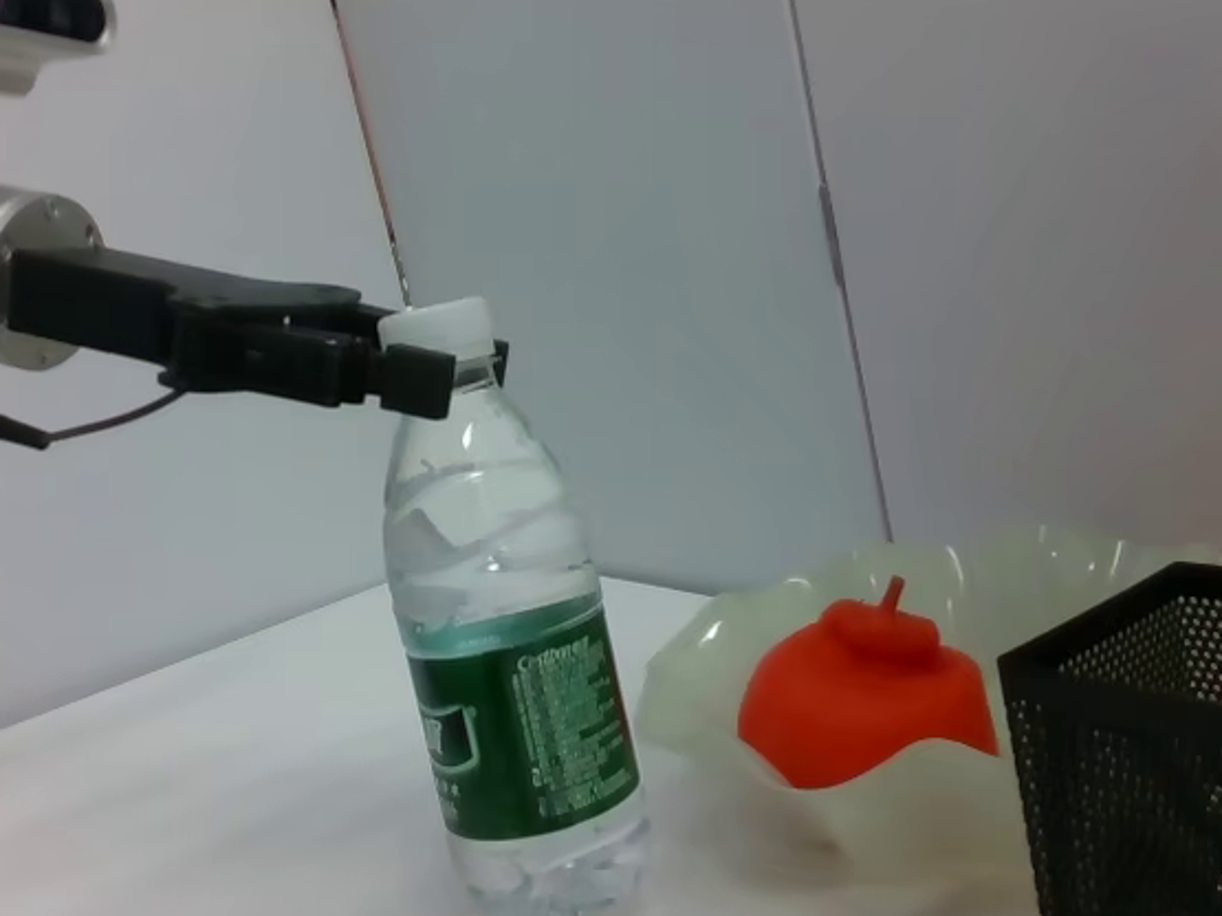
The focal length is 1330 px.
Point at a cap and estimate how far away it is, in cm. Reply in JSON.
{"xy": [456, 326], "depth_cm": 40.8}
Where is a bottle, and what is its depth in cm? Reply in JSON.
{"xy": [496, 591], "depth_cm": 41.0}
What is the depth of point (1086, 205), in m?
0.495
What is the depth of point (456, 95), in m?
0.826
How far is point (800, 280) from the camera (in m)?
0.628
